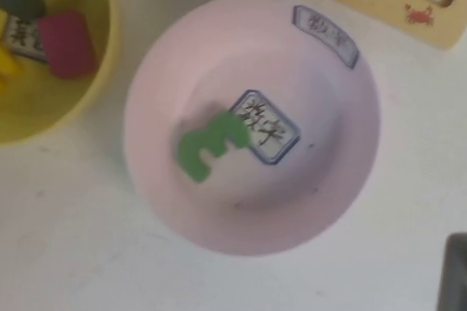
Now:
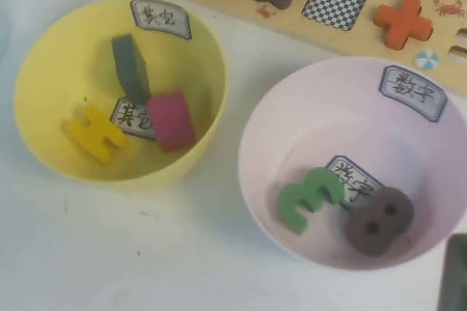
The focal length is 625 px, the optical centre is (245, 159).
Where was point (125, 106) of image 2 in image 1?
[17, 20]
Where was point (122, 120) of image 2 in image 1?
[16, 38]
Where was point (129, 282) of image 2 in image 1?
[36, 220]
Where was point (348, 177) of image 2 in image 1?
[259, 117]
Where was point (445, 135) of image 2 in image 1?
[358, 89]
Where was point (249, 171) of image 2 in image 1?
[141, 128]
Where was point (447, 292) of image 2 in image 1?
on the gripper
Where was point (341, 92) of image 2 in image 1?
[249, 27]
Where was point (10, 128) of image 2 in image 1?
out of view
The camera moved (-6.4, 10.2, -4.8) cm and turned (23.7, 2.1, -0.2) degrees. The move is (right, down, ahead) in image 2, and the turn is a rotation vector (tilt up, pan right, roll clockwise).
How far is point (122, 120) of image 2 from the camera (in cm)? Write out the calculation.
In image 1: (16, 38)
Lens distortion: small
Without the rotation = (16, 38) rotated by (-23.7, -2.1, 0.2) degrees = (-12, 300)
Parallax in y = 300 - 120 = 180 px
Pixels from centre = 300 - 159 = 141 px
Depth = (focal length × move down - pixels from centre × move ahead) / parallax = (625 × 10.2 - 141 × (-4.8)) / 180 = (6375 - (-676.8)) / 180 = 7051.8 / 180 = 39.2 cm
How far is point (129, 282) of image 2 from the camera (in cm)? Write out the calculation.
In image 1: (36, 220)
Lens distortion: small
Without the rotation = (36, 220) rotated by (-23.7, -2.1, 0.2) degrees = (-23, 512)
Parallax in y = 512 - 282 = 230 px
Pixels from centre = 512 - 159 = 353 px
Depth = (focal length × move down - pixels from centre × move ahead) / parallax = (625 × 10.2 - 353 × (-4.8)) / 230 = (6375 - (-1694.4)) / 230 = 8069.4 / 230 = 35.1 cm
